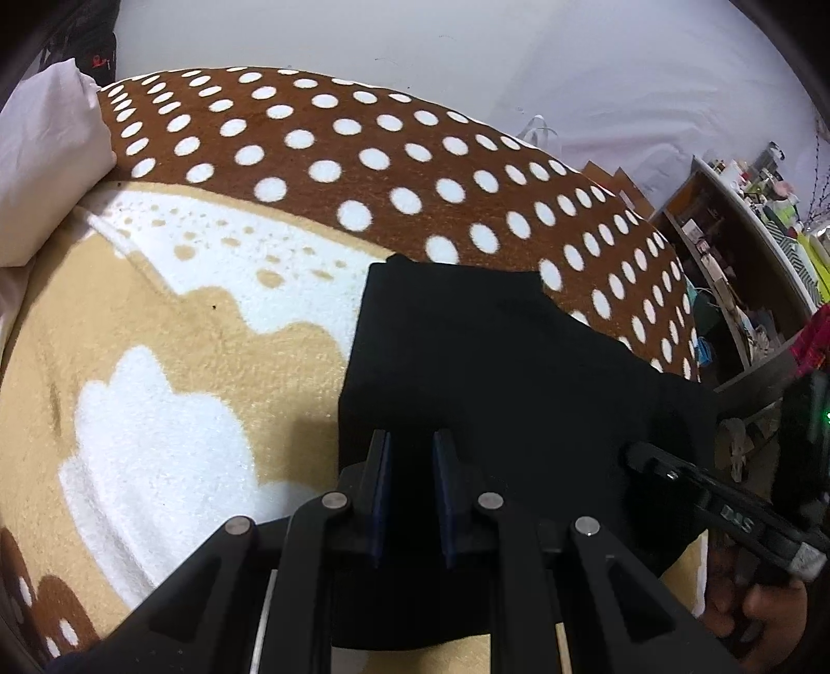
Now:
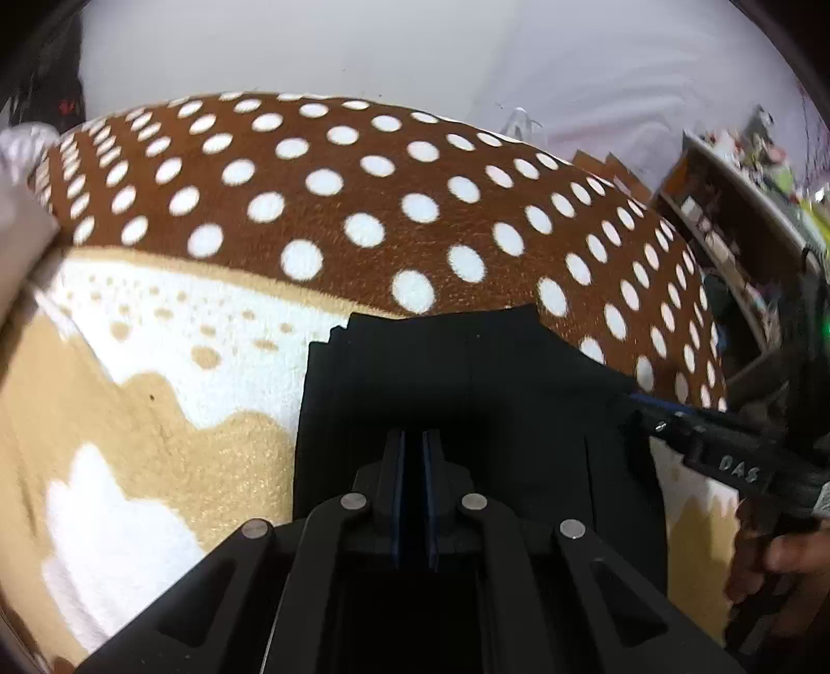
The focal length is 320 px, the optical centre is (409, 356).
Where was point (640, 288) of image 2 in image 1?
[627, 282]
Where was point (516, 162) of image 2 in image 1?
[531, 165]
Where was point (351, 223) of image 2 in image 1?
[396, 194]
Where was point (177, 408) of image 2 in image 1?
[238, 316]
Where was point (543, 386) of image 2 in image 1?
[538, 336]
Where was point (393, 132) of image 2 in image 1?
[432, 126]
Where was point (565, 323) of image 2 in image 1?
[559, 296]
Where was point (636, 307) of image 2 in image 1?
[621, 297]
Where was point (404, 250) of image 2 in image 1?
[436, 220]
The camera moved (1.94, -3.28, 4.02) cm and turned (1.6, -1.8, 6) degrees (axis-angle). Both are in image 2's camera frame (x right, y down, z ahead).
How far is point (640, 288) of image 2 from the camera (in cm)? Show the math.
Match in image 1: (627, 282)
Lens distortion: too large to triangulate
Depth ≈ 23.4 cm
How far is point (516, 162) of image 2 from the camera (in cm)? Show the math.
Match in image 1: (531, 165)
Lens distortion: too large to triangulate
Depth ≈ 24.1 cm
